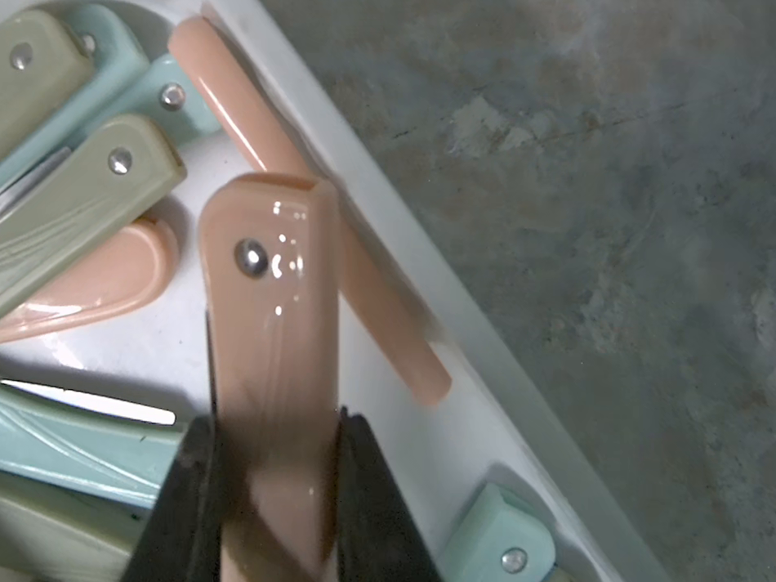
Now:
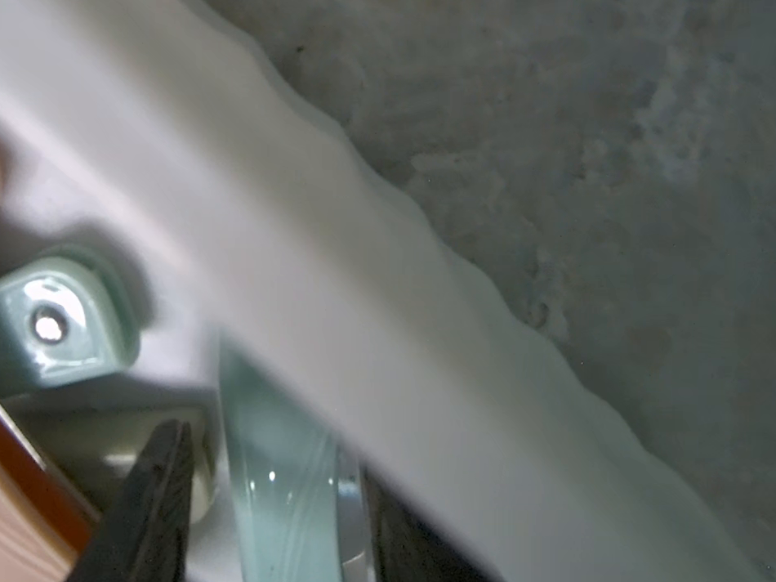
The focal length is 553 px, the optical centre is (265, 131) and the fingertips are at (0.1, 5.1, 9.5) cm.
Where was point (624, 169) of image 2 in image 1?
[573, 340]
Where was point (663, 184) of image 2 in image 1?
[595, 353]
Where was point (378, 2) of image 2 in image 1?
[445, 218]
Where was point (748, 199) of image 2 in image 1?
[643, 370]
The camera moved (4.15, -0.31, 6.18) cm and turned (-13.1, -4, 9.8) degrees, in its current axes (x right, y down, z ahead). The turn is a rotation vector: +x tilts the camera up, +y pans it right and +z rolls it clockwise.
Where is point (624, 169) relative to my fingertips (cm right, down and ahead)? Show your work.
In image 1: (573, 340)
Lens distortion: small, but non-square pixels can throw off triangulation
Depth by eye ≈ 8.9 cm
Right of the camera = (x - centre x) · depth / focal length = (624 - 265) · 8.9 / 553 = 5.8 cm
Down from the camera = (y - centre y) · depth / focal length = (169 - 131) · 8.9 / 553 = 0.6 cm
From the fingertips = (right, down, depth) - fingertips = (5.8, 0.6, 8.9) - (0.1, 5.1, 9.5) = (5.7, -4.5, -0.6) cm
Between the fingers? no
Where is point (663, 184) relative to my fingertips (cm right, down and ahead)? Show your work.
In image 1: (595, 353)
Lens distortion: small, but non-square pixels can throw off triangulation
Depth by eye ≈ 8.9 cm
Right of the camera = (x - centre x) · depth / focal length = (663 - 265) · 8.9 / 553 = 6.4 cm
Down from the camera = (y - centre y) · depth / focal length = (184 - 131) · 8.9 / 553 = 0.9 cm
From the fingertips = (right, down, depth) - fingertips = (6.4, 0.9, 8.9) - (0.1, 5.1, 9.5) = (6.3, -4.2, -0.6) cm
Between the fingers? no
